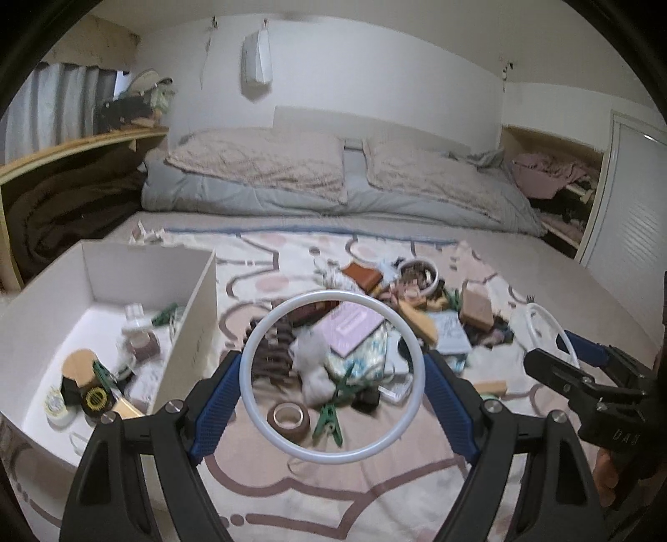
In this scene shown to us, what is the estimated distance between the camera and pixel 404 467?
0.658 ft

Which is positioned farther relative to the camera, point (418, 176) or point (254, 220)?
point (418, 176)

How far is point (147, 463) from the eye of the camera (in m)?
0.096

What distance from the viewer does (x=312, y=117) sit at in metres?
1.053

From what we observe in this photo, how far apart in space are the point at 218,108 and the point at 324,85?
1.731 ft

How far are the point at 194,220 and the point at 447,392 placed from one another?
0.835 metres

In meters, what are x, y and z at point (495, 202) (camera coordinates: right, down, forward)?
(0.791, -0.403, 1.005)

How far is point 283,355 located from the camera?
10.93 inches

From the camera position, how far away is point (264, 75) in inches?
32.32

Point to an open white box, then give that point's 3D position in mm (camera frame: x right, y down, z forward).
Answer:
(189, 334), at (-136, 46, 216)

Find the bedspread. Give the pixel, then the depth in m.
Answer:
(375,493), 0.177 m

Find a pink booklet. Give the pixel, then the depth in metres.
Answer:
[352,327], 0.333 metres

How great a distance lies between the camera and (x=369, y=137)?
1.102 m

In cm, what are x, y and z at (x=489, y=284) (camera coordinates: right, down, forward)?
(39.1, -0.6, 54.7)

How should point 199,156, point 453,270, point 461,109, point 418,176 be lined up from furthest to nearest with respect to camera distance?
point 461,109
point 418,176
point 199,156
point 453,270

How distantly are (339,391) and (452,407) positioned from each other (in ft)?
0.712

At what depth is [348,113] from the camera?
41.94 inches

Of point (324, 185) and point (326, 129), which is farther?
point (326, 129)

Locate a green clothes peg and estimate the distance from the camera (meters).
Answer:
(330, 419), 0.242 meters

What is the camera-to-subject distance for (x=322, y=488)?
18.1cm

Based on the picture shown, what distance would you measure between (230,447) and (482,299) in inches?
17.53
